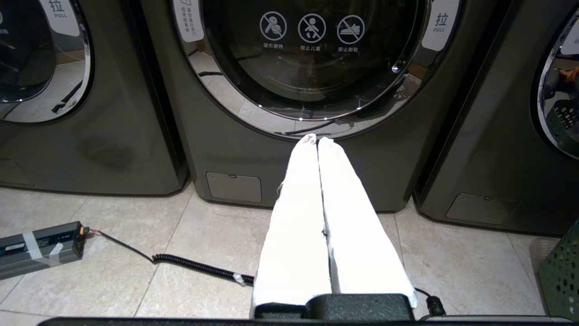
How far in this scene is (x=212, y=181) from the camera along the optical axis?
0.866 meters

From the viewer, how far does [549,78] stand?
565 millimetres

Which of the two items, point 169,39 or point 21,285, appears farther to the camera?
point 21,285

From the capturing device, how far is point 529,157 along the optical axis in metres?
0.690

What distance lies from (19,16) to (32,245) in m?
0.558

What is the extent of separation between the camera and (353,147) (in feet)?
2.417

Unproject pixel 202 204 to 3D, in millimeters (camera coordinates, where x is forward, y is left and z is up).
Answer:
(941, 275, -125)

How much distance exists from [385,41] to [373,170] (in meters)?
0.335

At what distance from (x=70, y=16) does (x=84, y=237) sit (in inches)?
22.56

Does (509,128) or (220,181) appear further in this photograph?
(220,181)

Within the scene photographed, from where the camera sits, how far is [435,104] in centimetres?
65.9

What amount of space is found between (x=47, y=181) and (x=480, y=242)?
4.347 ft

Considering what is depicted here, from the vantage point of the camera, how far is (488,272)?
2.598 ft

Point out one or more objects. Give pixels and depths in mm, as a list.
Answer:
- tiled laundry floor (136, 245): 833 mm

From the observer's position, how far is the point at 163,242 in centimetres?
84.3

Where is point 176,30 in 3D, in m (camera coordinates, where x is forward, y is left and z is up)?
(0.580, 0.222, 0.264)

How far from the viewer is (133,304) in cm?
71.8

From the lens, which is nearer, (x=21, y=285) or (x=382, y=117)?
(x=382, y=117)
